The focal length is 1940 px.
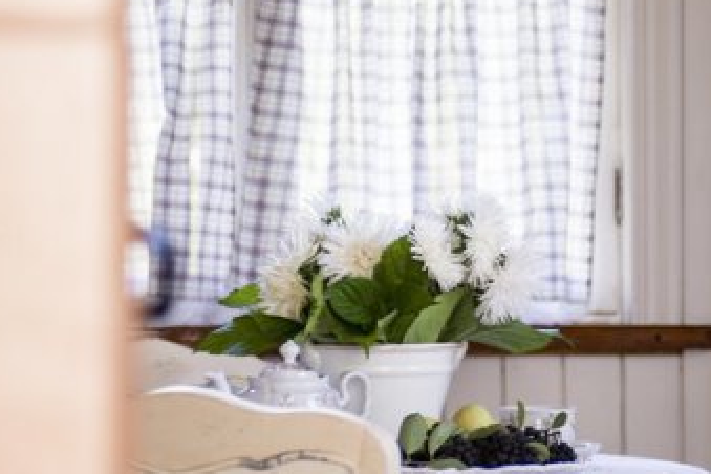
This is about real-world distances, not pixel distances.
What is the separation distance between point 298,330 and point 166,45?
1018 mm

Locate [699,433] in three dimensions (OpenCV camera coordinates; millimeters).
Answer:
(639, 364, 3565)

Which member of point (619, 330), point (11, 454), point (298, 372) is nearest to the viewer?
point (11, 454)

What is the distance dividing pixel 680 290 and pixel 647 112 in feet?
1.11

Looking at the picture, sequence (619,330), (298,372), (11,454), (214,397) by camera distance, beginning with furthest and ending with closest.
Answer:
(619,330) → (298,372) → (214,397) → (11,454)

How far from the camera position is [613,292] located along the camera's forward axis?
144 inches

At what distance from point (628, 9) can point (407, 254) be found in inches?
45.5

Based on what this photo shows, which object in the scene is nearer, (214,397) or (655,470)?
(214,397)

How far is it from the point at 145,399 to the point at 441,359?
2.56ft

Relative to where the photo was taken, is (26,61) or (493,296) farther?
(493,296)

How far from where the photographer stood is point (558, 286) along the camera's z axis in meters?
3.62

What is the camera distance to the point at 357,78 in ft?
11.8

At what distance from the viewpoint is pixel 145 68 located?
3.51 metres

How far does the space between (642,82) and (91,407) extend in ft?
10.6

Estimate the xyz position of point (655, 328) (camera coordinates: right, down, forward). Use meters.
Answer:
(0.55, 0.17, 3.53)

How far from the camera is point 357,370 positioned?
264cm

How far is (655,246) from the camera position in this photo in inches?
141

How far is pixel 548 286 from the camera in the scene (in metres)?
3.62

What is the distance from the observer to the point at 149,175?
3497 millimetres

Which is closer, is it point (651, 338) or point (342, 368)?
point (342, 368)

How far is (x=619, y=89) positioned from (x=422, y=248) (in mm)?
1142

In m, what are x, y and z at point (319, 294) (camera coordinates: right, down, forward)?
(-0.05, 0.08, 2.65)

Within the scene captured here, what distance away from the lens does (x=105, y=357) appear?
0.41 m
